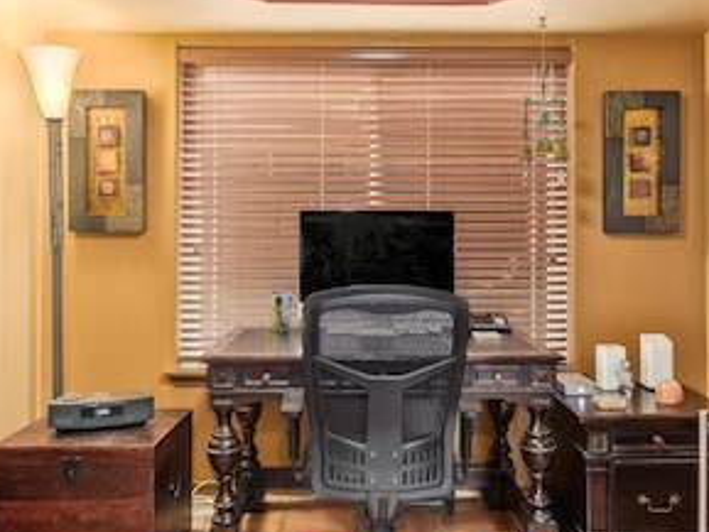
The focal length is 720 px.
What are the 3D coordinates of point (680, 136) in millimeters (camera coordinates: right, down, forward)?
(1503, -602, 3235)

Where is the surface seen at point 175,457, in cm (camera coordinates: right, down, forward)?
(-70, 75, 290)

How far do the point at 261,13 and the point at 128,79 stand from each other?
2.51 feet

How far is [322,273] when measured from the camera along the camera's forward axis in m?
3.06

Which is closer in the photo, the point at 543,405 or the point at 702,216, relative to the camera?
the point at 543,405

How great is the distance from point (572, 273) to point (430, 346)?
4.45ft

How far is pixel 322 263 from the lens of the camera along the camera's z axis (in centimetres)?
306

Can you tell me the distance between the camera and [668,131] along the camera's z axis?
3233mm

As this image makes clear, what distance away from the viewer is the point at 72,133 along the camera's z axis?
3.25 meters

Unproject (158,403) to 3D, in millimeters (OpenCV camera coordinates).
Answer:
(-914, 635, 3418)

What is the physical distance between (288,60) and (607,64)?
149 cm

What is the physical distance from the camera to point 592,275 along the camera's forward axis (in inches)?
131

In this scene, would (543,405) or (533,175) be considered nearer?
(543,405)

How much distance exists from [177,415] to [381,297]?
1250mm

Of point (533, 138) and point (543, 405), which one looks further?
point (533, 138)

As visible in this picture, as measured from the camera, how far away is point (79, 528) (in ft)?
8.55

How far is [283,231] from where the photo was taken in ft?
11.1

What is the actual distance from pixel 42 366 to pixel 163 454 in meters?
1.03

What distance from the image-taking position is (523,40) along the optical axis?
3265mm

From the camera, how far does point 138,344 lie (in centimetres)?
338

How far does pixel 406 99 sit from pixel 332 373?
158cm
